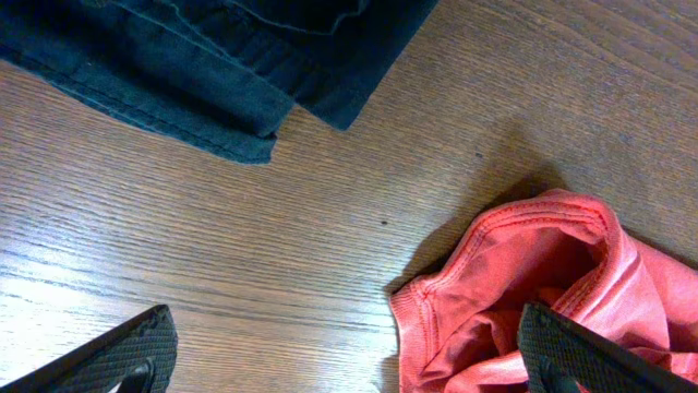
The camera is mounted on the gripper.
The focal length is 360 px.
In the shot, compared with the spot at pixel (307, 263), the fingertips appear lower.
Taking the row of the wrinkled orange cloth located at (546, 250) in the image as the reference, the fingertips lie below it.
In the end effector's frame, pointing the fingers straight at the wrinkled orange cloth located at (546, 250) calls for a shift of 10 cm right and 3 cm down.
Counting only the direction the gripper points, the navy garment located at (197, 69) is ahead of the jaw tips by 3 cm.
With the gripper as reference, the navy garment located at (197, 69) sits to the left.
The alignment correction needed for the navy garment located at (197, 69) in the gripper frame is 4 cm left and 6 cm up.
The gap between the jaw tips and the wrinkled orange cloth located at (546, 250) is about 12 cm.
